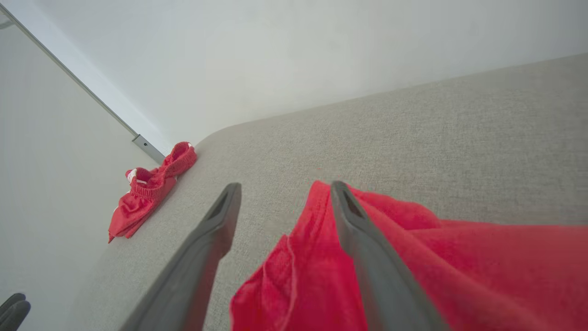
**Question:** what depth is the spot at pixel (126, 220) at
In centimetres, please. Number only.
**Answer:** 36.9

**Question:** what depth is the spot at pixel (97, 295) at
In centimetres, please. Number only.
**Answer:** 31.5

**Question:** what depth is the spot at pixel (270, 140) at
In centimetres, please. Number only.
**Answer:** 35.3

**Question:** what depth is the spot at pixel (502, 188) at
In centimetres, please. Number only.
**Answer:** 14.1

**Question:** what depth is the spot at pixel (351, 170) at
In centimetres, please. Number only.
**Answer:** 21.6

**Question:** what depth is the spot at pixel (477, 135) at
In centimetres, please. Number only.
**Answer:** 17.7

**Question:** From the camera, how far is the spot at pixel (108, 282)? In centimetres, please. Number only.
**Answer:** 32.3

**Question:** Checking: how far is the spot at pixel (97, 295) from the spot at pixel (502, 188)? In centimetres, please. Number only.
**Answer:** 48.8

